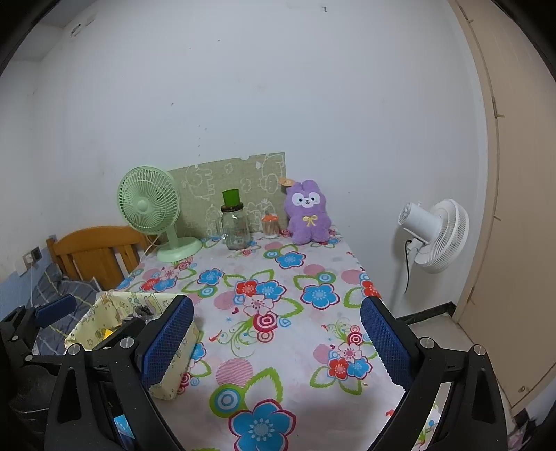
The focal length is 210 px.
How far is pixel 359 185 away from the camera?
74.7cm

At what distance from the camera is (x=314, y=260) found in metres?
0.57

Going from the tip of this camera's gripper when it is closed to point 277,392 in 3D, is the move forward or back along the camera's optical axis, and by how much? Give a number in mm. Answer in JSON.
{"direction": "forward", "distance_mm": 112}

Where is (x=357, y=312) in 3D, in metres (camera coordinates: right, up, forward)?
(0.154, -0.141, 0.370)

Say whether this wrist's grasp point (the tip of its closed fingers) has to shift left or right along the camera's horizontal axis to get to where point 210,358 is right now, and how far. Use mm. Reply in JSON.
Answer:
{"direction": "left", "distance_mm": 110}

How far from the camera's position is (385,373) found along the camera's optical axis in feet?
0.77

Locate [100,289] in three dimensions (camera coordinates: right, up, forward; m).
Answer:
(-0.950, -0.281, 0.849)

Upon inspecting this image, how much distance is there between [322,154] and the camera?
2.314ft

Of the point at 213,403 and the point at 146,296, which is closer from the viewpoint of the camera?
the point at 213,403

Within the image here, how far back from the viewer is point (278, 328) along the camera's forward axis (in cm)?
35.9

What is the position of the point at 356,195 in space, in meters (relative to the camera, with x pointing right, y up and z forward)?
(0.304, 0.162, 0.762)

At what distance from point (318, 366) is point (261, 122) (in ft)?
2.34

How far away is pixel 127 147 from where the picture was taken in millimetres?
662

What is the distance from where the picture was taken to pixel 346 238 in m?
0.82

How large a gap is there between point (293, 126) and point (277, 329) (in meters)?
0.63

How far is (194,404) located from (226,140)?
0.75 m

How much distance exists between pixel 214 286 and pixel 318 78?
744 millimetres

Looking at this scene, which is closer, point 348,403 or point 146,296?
point 348,403

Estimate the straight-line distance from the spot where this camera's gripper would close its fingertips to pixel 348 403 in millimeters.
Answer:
219

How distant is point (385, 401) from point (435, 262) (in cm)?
56.5

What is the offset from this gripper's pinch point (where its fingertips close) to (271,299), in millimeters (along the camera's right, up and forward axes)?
(-10, -94, 310)

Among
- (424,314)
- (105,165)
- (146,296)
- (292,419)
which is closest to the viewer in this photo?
(292,419)

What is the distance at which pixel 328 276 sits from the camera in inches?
19.40

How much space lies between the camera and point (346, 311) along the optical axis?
0.37m

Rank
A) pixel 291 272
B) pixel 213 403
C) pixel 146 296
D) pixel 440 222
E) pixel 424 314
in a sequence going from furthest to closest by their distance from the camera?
pixel 424 314 > pixel 440 222 > pixel 291 272 > pixel 146 296 > pixel 213 403

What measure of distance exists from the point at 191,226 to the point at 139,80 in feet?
2.21

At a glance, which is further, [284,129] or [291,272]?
[284,129]
